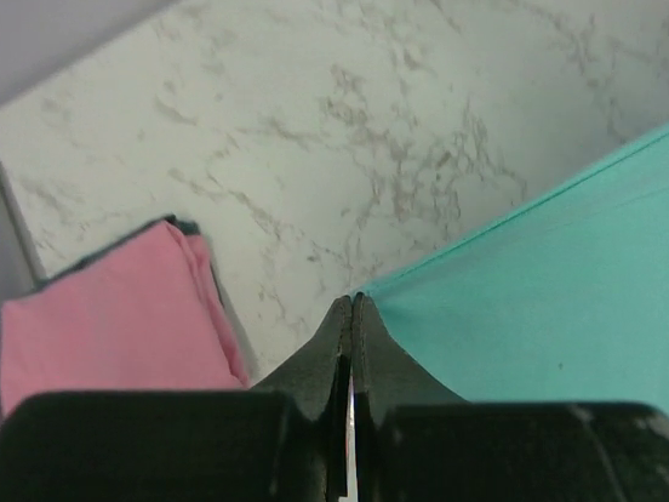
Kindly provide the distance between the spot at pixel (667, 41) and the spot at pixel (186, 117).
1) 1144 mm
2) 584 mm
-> 2
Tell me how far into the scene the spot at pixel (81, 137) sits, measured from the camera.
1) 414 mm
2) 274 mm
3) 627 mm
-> 3
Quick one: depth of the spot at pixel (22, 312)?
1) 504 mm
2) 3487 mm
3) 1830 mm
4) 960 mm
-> 1
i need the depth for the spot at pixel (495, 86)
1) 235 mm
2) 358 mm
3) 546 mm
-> 3
